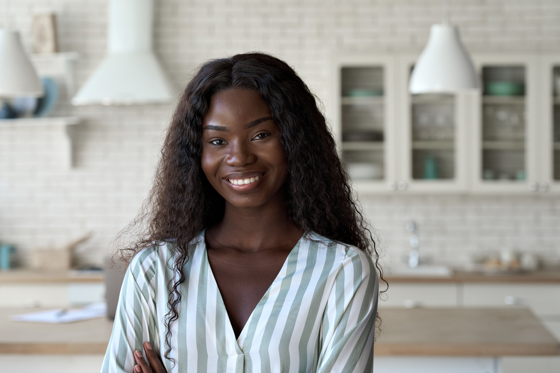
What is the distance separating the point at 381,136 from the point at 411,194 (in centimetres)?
59

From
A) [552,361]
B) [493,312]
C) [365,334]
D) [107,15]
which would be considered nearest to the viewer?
[365,334]

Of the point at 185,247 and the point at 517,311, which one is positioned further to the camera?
the point at 517,311

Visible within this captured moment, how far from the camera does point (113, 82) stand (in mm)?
4324

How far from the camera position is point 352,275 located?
140 cm

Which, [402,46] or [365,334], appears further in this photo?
[402,46]

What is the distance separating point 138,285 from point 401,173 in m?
3.17

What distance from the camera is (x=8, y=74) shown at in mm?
3074

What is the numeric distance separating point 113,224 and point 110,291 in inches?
88.0

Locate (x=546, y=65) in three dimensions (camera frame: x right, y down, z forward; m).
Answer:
(1.87, -0.85, 4.26)

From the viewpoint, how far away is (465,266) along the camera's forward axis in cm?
460

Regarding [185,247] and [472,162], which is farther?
[472,162]

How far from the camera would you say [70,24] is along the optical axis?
473 centimetres

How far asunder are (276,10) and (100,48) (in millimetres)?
1398

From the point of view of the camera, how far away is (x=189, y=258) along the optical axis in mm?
1479

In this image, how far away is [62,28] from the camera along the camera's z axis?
4.73m

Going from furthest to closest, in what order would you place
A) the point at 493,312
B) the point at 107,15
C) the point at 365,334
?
the point at 107,15 → the point at 493,312 → the point at 365,334

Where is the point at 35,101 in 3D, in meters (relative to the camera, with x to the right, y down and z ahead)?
(-1.88, -0.66, 4.68)

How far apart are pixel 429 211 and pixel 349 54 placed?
135 centimetres

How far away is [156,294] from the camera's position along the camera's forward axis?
56.3 inches

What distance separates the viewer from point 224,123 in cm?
137

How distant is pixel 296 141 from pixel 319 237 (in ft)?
0.83

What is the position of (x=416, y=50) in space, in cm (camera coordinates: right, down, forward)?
(100, -100, 447)
